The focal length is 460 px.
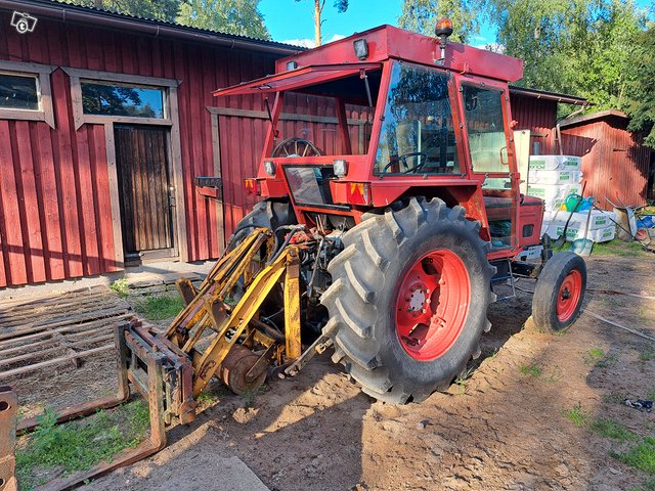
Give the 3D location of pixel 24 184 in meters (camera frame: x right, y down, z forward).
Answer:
(-3.88, -0.78, 5.85)

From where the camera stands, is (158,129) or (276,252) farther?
(158,129)

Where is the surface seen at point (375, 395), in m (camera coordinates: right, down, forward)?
(0.32, 1.00, 3.06)

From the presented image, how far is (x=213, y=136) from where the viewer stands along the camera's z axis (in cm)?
721

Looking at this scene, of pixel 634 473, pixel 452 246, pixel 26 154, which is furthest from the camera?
pixel 26 154

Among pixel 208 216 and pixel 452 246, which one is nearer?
pixel 452 246

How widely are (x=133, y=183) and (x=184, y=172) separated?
0.76m

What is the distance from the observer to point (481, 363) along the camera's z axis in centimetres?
403

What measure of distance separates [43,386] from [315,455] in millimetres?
2403

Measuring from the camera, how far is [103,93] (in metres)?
6.31

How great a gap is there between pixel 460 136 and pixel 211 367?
257cm

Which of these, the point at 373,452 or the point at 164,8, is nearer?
the point at 373,452

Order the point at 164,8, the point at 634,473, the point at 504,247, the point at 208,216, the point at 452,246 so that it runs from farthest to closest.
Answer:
the point at 164,8 > the point at 208,216 > the point at 504,247 > the point at 452,246 > the point at 634,473

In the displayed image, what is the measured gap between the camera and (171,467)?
2.57m

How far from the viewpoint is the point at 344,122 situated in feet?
15.3

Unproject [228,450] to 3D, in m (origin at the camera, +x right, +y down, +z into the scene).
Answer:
(-0.60, 1.24, 2.77)

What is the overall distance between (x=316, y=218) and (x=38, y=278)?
13.9 feet

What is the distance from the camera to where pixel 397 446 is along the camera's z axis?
2834 millimetres

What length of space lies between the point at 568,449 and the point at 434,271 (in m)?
1.51

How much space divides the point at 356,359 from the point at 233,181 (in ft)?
17.4

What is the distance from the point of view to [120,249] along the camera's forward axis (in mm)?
6539

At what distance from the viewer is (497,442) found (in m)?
2.91

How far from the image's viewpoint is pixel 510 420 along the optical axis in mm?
3150
